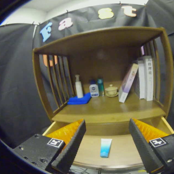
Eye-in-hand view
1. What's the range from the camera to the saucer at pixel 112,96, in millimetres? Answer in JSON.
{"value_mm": 499}
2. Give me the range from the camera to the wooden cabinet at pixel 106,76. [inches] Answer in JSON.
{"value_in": 20.0}
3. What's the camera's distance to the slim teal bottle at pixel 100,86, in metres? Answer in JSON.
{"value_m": 0.523}
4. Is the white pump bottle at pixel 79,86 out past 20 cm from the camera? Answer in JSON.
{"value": true}
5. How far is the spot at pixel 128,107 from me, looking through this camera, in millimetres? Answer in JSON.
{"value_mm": 366}
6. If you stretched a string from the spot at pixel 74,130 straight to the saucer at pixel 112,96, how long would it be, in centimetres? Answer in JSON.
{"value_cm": 42.7}
